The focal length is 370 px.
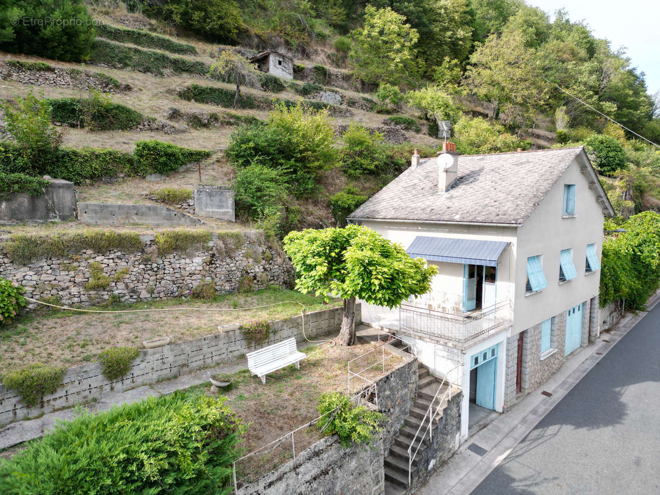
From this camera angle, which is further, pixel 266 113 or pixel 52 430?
pixel 266 113

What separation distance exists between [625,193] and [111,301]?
45440 millimetres

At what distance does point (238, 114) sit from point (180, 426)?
26.4m

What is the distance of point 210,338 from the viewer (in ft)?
37.1

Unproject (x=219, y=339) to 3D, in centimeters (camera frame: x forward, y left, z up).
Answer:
(1151, 347, -289)

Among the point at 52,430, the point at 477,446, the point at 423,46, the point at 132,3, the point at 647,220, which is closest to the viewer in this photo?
the point at 52,430

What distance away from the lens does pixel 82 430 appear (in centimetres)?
577

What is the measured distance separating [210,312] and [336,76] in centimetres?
3637

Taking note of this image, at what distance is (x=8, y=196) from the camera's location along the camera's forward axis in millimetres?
13203

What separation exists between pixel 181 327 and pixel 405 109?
37.6m

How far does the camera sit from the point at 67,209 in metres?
14.3

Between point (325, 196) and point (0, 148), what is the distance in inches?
569

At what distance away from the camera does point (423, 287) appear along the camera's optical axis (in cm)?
1137

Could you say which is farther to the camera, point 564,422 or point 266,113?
point 266,113

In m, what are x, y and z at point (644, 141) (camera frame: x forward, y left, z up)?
(54.03, -46.32, 15.65)

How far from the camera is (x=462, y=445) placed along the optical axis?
12.4m

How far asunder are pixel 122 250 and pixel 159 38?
27469mm

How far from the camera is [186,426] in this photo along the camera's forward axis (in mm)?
6090

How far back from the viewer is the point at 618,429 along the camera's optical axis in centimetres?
1315

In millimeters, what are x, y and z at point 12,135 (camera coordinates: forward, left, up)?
(16859, 14624, 5140)

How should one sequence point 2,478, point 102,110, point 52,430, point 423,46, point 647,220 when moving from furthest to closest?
point 423,46, point 647,220, point 102,110, point 52,430, point 2,478

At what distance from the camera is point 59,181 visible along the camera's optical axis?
46.7 ft

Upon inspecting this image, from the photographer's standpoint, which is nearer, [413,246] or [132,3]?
[413,246]
